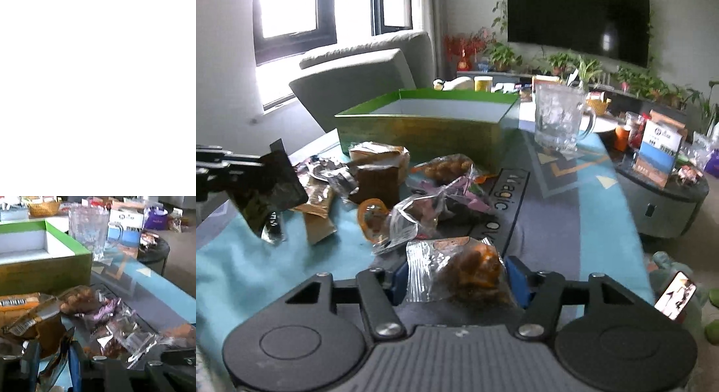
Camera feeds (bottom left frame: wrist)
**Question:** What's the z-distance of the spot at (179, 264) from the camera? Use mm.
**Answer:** 2092 millimeters

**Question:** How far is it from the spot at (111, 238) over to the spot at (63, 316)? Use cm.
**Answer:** 75.6 centimeters

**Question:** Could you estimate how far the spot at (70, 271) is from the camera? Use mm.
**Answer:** 368 millimeters

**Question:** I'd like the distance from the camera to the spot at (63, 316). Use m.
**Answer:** 0.341 meters

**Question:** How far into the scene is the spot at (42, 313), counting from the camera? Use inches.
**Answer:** 10.8 inches

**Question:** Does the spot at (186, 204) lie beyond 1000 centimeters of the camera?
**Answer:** no

